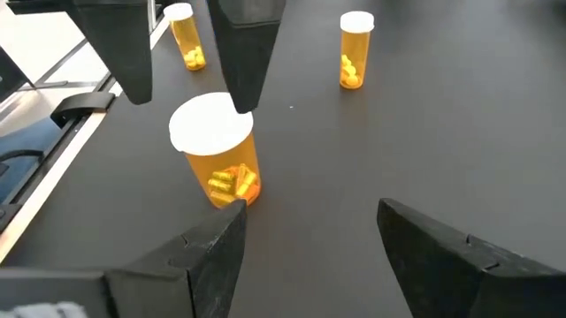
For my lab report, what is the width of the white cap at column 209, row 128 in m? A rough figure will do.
0.04 metres.
